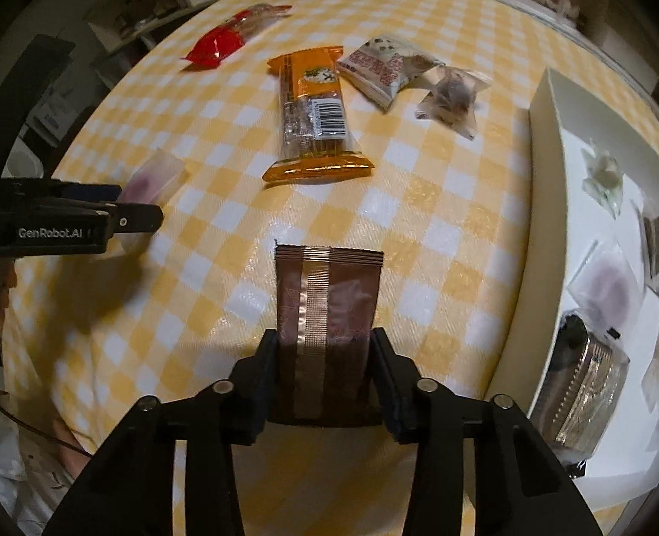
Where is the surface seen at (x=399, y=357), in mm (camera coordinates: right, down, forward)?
(26, 33, 93)

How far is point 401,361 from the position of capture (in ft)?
0.295

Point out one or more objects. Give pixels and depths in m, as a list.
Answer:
- brown wrapper (328, 303): 0.105 m

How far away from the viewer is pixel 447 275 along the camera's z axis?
0.372 feet

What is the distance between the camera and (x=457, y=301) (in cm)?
11.0

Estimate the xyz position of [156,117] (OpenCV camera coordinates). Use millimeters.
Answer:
(-157, -138, 174)

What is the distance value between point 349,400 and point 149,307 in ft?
0.407

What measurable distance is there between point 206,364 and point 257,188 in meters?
0.098

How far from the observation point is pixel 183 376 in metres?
0.120

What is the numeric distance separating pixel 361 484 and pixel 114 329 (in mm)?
177

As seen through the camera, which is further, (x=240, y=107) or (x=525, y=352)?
(x=240, y=107)

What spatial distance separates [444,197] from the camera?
121 mm

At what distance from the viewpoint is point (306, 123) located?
12.7 centimetres

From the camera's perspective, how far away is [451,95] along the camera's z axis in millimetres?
124

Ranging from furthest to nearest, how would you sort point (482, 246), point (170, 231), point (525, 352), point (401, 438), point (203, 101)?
point (203, 101) > point (170, 231) > point (482, 246) > point (525, 352) > point (401, 438)

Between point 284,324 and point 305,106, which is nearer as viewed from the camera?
point 284,324

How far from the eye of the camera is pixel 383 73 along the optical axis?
129mm

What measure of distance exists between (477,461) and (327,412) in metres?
0.065
